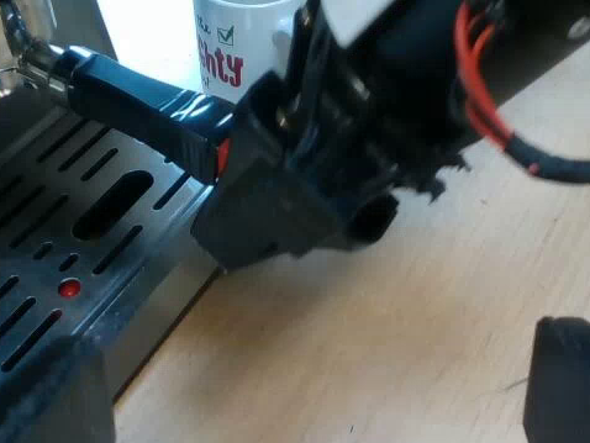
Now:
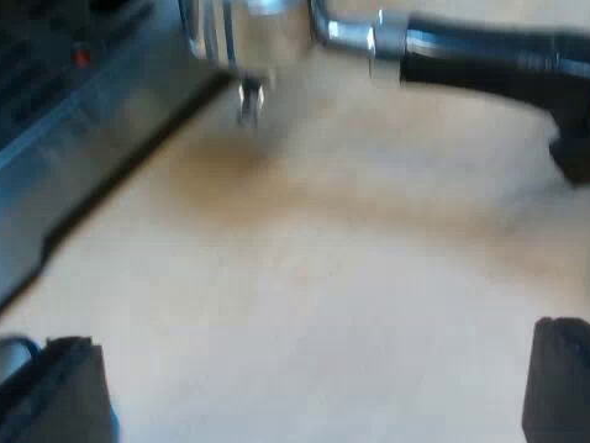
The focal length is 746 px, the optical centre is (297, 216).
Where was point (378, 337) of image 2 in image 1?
out of view
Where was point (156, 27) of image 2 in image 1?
[145, 252]
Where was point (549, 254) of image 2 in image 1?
out of view
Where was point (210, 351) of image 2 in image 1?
out of view
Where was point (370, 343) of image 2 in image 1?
out of view
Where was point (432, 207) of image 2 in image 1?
[434, 414]
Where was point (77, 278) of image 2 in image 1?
out of view
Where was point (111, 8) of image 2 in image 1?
[96, 231]
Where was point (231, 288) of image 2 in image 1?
out of view
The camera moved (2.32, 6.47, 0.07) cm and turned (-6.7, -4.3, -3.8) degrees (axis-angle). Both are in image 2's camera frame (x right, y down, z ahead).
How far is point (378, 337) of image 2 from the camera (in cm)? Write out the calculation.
Match in image 1: out of view, so can't triangulate
Estimated depth ≈ 33.5 cm
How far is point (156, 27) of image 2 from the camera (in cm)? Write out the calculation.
Match in image 1: (145, 252)
Lens distortion: small
Without the rotation = (145, 252) rotated by (6.7, 4.3, 3.8) degrees = (203, 157)
Parallax in y = 157 − 27 = 130 px
Pixels from centre = 157 − 216 = -59 px
Depth = (focal length × move down − pixels from centre × move ahead) / parallax = (746 × 6.47 − (-59) × 0.07) / 130 = (4826.62 − (-4.13)) / 130 = 4830.75 / 130 = 37.2 cm
